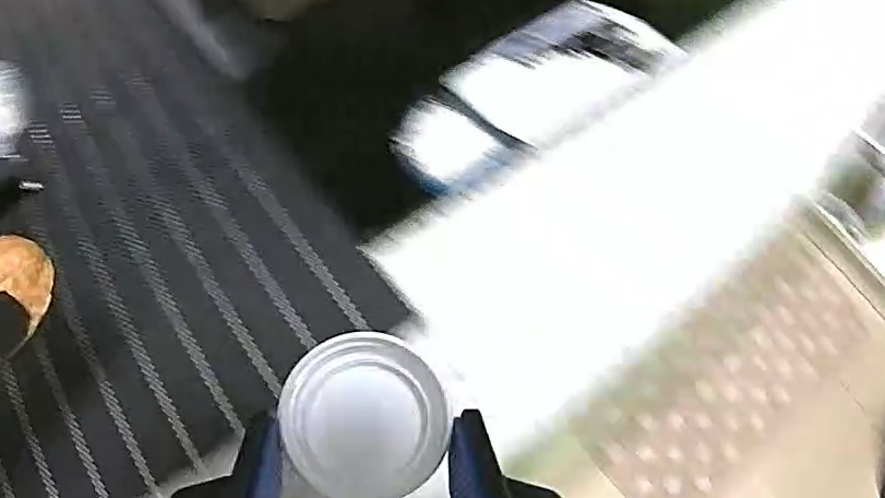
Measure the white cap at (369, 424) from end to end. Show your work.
Physical span ≈ 3.3 cm
Edges: (303, 358), (425, 480)
Apparent span = √((425 - 303)² + (480 - 358)²) = 173 px
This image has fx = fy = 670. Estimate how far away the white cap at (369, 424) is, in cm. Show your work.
Depth = focal length · physical span / apparent span = 670 · 3.3 / 173 = 12.8 cm
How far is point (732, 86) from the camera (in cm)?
29.3
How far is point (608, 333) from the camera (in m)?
0.24
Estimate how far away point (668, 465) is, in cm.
93.5
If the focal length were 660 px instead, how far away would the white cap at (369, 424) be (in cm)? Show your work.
Depth = focal length · physical span / apparent span = 660 · 3.3 / 173 = 12.6 cm
